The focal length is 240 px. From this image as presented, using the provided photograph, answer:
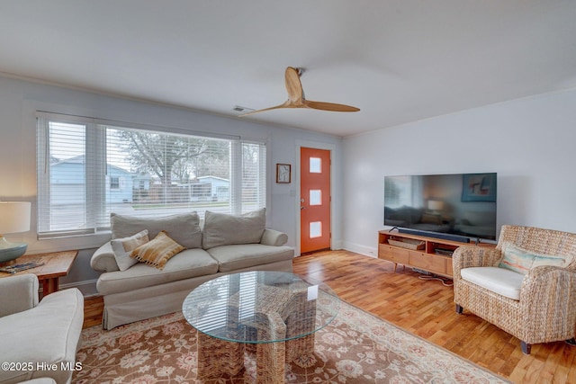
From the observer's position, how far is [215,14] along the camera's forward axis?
1.56 metres

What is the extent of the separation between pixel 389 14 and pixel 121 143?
3120 millimetres

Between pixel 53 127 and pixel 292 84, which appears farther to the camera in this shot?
pixel 53 127

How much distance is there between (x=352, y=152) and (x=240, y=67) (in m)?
3.22

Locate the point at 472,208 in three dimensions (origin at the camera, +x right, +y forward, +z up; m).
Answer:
(2.30, 3.05, -0.20)

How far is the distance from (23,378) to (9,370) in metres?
0.07

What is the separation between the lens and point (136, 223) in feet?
9.09

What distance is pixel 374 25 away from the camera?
5.36ft

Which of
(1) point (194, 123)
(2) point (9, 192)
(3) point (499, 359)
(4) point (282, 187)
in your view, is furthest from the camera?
(4) point (282, 187)

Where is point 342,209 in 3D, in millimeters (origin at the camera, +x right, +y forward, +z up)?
(1144, 5121, -359)

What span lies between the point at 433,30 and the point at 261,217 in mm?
2759

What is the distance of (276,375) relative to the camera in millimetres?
1382

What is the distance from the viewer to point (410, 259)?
3504mm

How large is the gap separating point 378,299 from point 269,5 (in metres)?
2.95

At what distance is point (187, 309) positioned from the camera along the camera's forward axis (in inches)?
66.0

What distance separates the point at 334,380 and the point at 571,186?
315cm

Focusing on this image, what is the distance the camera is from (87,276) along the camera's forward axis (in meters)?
2.80

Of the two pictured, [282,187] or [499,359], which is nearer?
[499,359]

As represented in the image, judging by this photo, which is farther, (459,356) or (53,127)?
(53,127)

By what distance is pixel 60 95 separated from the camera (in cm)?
265

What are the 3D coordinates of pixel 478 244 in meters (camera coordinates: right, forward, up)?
(2.33, 2.99, -0.64)

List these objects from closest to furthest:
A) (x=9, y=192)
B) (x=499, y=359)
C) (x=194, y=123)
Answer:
1. (x=499, y=359)
2. (x=9, y=192)
3. (x=194, y=123)

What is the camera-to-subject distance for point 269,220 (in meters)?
4.11
